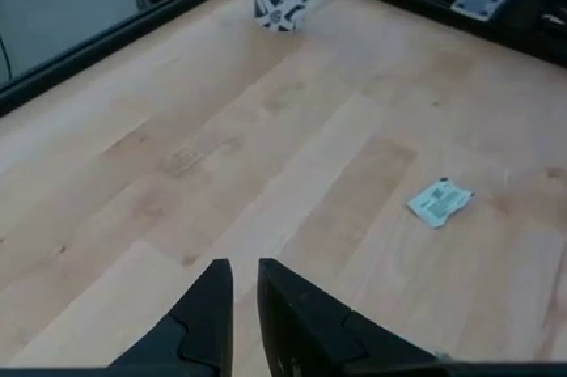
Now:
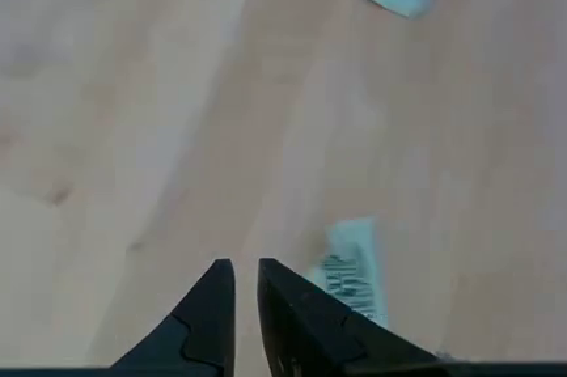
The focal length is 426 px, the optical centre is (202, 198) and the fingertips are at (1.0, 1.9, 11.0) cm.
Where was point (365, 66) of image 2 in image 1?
[400, 248]
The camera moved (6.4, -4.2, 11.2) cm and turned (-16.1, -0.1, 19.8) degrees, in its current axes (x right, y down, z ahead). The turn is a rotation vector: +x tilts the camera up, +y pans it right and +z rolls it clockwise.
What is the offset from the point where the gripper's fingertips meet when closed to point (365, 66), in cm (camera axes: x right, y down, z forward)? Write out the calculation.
Match in image 1: (400, 248)
Lens distortion: small
With the camera's turn undone = (400, 248) rotated by (16.1, 0.1, -19.8) degrees = (391, 57)
Disparity in x = 391 - 365 = 26 px
Pixels from centre = 391 - 202 = 189 px
Depth = (focal length · move right - pixels from centre · move ahead) / disparity = (426 · 6.4 - 189 · 11.2) / 26 = (2726.4 - 2116.8) / 26 = 609.6 / 26 = 23.4 cm
Right of the camera ≈ 9.1 cm
Down from the camera ≈ -7.4 cm
From the fingertips = (right, down, depth) - fingertips = (9.1, -7.4, 23.4) - (1.0, 1.9, 11.0) = (8.1, -9.3, 12.4) cm
Between the fingers? no
